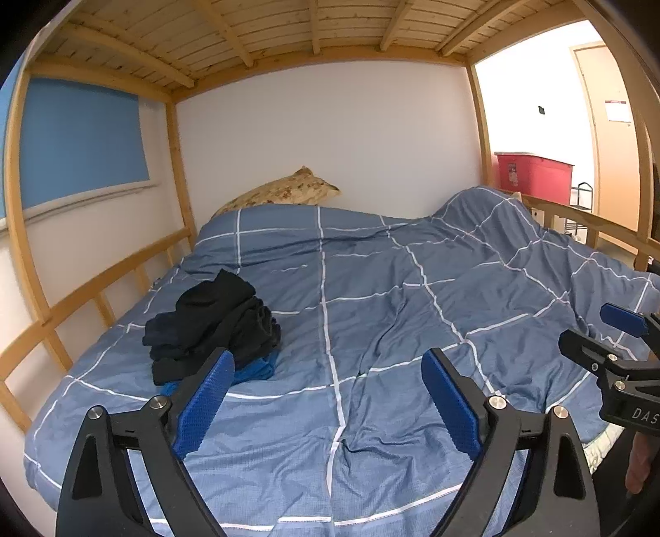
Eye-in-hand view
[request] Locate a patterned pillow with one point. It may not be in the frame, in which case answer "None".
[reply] 284,190
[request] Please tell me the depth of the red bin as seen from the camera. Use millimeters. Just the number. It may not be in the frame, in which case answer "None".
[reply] 937
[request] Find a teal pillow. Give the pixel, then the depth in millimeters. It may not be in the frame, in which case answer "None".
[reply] None
